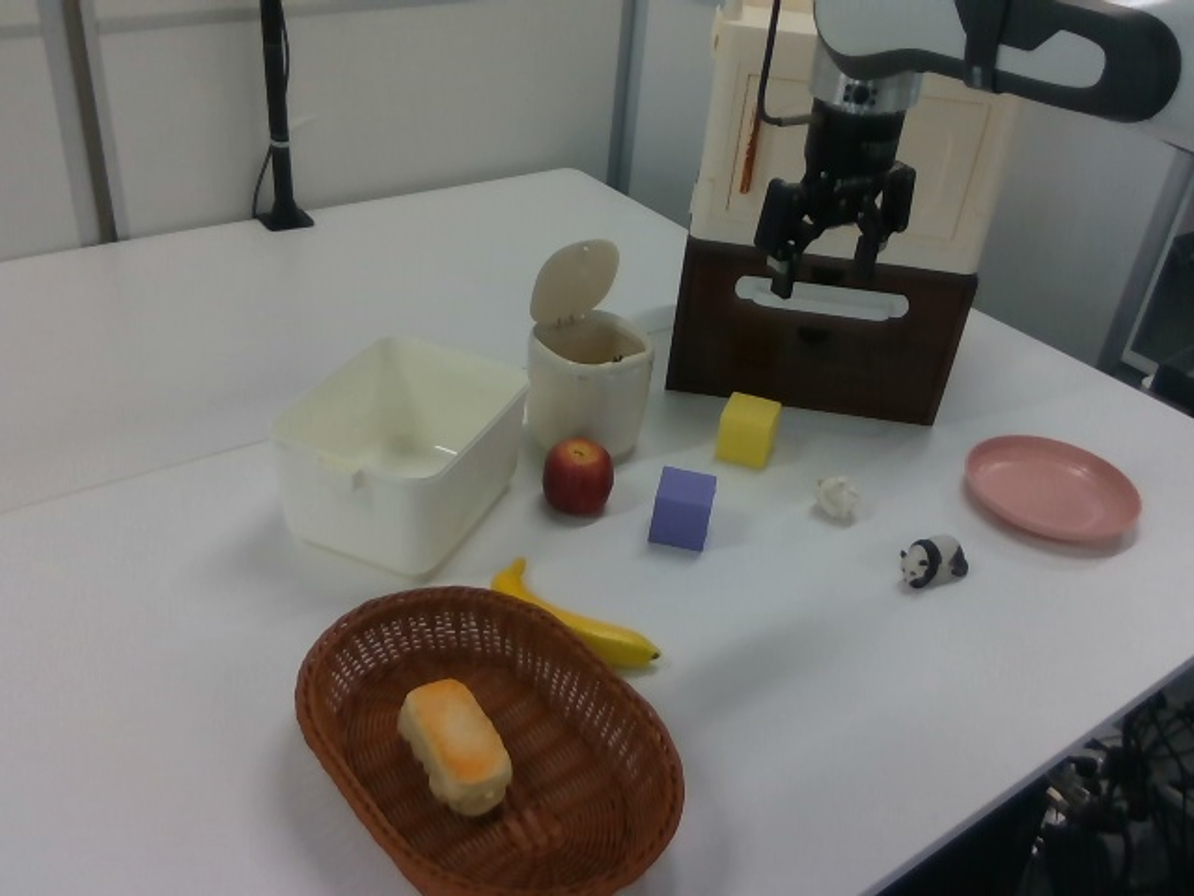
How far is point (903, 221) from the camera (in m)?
1.006
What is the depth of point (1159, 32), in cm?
61.7
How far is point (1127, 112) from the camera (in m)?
0.643
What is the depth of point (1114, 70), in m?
0.633
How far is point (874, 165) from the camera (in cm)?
91.7
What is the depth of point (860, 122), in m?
0.902
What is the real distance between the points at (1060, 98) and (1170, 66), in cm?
6.1
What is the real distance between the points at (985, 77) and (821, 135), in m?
0.235
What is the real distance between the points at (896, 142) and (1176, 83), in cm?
31.1
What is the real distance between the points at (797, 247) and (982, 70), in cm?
28.3
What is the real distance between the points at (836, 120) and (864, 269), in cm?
16.7
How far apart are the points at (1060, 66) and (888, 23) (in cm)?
11.8
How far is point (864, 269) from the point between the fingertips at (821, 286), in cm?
4.5
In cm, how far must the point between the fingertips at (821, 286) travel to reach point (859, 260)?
4.7
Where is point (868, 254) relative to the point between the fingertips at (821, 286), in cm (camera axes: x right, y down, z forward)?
4.2, -2.9, 0.1
